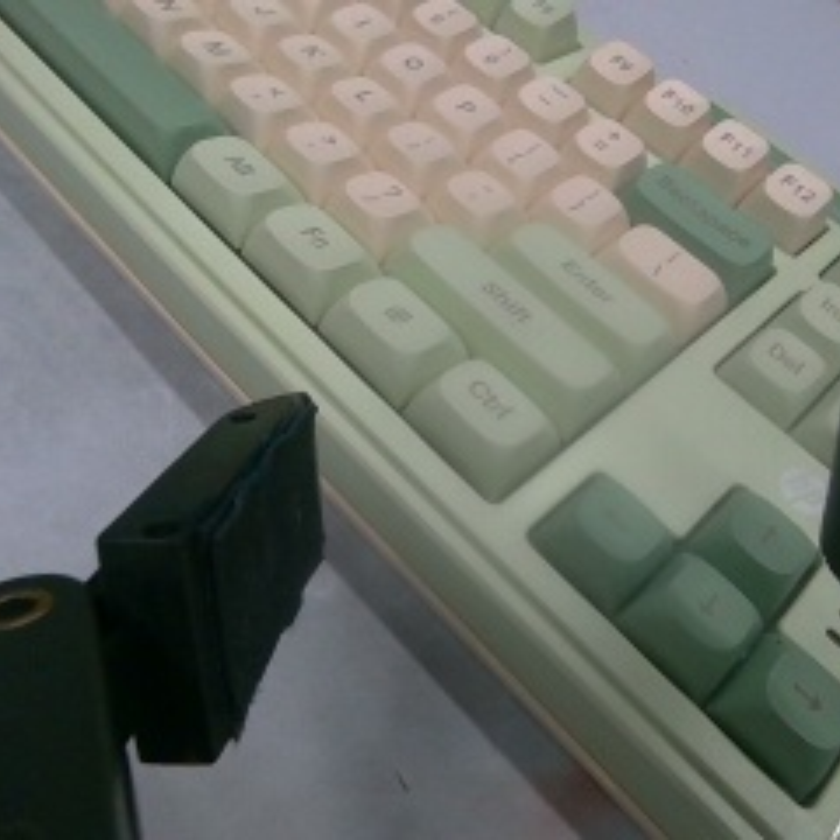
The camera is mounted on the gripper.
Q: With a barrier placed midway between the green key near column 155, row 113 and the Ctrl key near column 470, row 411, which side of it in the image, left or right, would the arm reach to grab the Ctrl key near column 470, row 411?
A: right
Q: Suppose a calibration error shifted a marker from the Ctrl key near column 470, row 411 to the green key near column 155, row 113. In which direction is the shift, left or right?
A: left
